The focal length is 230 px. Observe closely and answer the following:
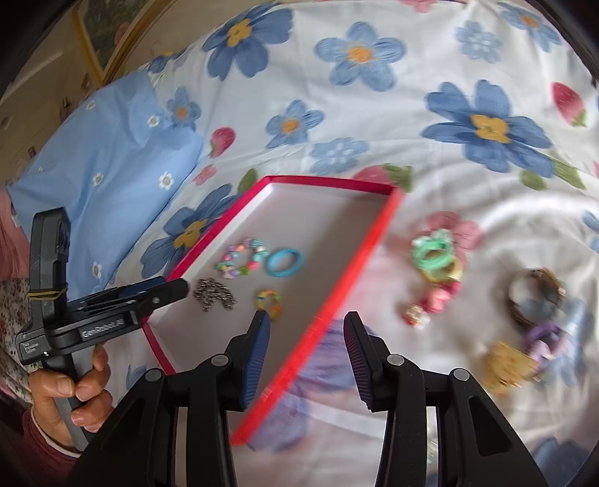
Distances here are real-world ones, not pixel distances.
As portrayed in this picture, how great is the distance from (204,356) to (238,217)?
20.2cm

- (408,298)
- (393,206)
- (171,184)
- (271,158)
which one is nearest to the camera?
(408,298)

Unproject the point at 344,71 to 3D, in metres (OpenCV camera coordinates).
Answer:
(0.083, -0.377, 0.353)

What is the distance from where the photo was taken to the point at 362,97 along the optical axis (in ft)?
1.25

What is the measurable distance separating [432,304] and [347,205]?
0.15 m

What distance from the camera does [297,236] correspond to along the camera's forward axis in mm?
270

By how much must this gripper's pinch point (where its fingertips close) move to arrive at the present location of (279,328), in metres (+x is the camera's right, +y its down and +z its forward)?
(-0.023, 0.028, 0.070)

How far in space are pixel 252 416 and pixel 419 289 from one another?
0.554 feet

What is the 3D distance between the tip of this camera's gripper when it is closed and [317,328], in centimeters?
3.8

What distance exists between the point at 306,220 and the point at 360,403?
210 millimetres

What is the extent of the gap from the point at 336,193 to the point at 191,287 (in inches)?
8.93

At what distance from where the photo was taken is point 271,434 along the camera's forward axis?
0.14 m

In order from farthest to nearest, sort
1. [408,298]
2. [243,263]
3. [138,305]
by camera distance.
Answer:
[243,263], [408,298], [138,305]

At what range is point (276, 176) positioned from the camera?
0.34 metres

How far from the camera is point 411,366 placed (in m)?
0.07

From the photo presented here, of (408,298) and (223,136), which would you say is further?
(223,136)

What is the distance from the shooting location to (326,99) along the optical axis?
16.26 inches

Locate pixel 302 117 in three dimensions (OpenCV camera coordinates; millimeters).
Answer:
(-2, -310, 446)

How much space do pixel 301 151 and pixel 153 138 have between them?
0.56 meters

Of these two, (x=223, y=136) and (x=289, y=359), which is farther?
(x=223, y=136)

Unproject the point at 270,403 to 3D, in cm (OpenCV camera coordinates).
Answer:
(-2.4, 10.6, 14.2)

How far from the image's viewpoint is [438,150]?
0.965 feet

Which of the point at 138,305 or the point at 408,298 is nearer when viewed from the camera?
the point at 138,305

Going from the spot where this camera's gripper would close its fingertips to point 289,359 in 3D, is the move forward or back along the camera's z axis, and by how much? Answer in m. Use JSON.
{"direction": "forward", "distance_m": 0.019}

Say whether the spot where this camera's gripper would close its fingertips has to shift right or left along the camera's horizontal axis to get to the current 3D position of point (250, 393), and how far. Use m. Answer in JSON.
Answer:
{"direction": "left", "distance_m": 0.021}

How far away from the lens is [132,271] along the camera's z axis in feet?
1.32

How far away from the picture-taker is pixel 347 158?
14.79 inches
